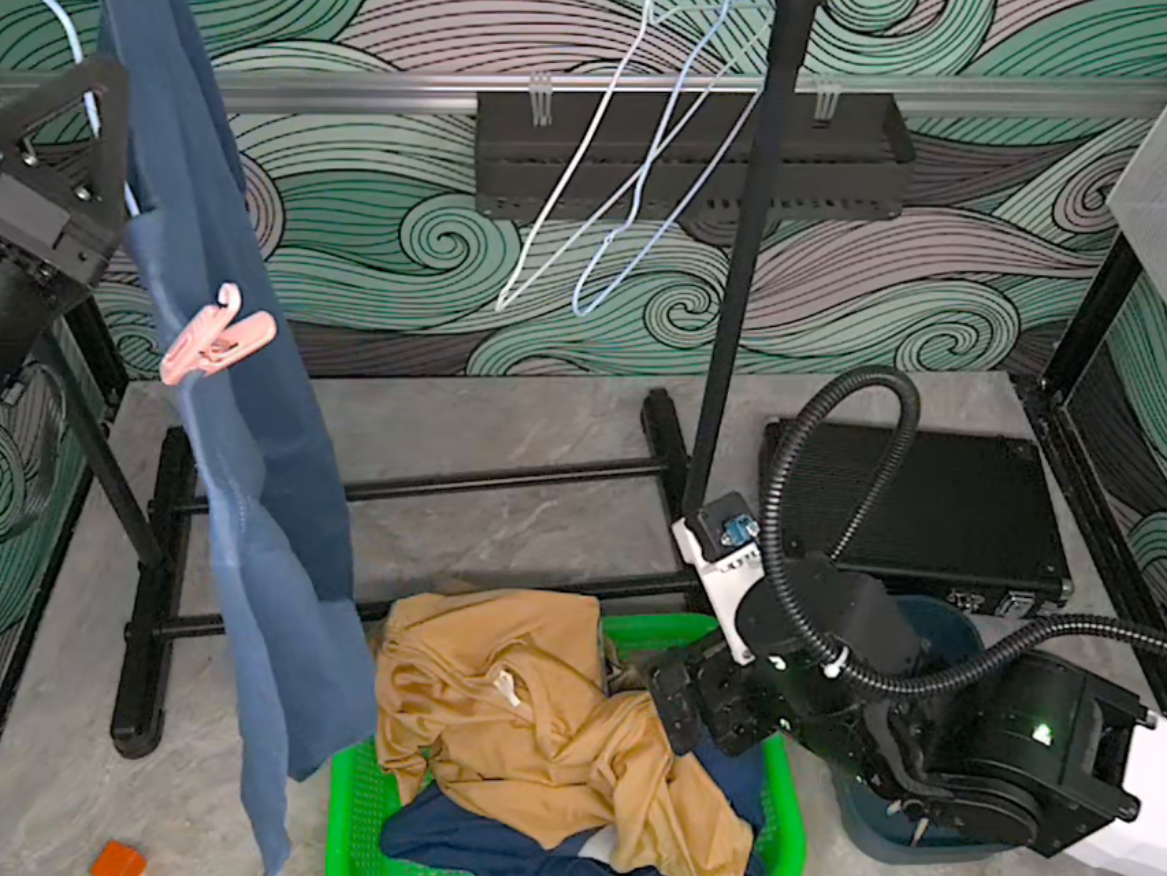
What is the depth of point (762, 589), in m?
0.500
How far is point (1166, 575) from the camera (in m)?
1.079
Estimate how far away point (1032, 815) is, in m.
0.427
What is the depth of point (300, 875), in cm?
85.5
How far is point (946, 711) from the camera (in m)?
0.482
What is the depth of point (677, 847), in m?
0.758
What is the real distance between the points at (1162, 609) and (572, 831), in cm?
71.1
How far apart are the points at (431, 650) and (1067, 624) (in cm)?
50.0
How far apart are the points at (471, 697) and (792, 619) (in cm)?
44.3
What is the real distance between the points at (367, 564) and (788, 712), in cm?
62.1
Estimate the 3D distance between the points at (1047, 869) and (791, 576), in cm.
56.2
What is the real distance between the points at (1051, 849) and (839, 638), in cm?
13.7
